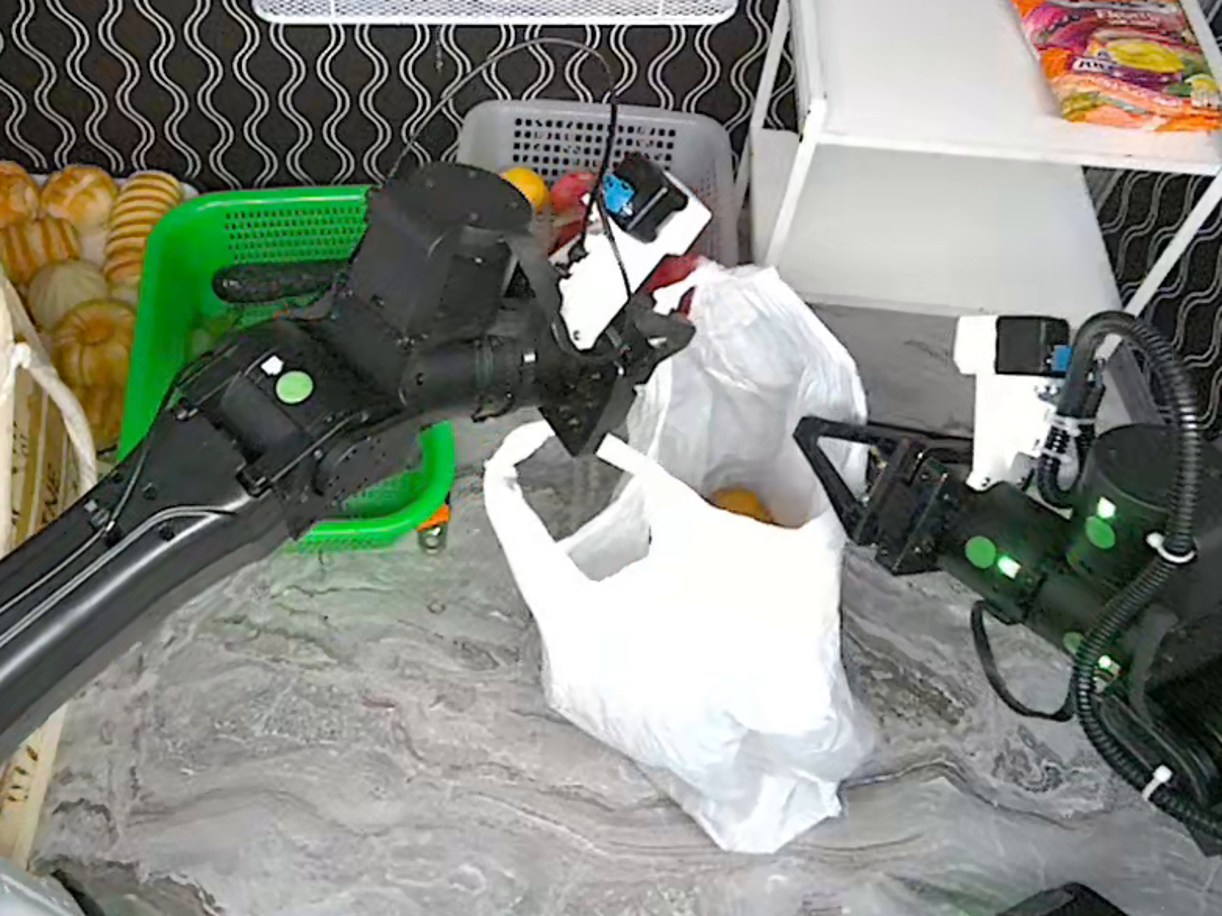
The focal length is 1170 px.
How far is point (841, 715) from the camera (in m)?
0.700
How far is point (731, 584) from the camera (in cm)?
67.2
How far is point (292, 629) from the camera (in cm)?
93.2
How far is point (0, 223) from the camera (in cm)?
116.7
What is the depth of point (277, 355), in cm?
49.9
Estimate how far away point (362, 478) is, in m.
0.504
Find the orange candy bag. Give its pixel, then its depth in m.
(1111, 58), 0.812 m
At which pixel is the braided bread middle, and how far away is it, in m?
(72, 237), 1.164 m
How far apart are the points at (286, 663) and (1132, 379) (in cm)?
86.1
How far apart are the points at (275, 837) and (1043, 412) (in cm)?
58.7
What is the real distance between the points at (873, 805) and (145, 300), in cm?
71.6
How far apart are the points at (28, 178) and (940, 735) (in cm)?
98.4
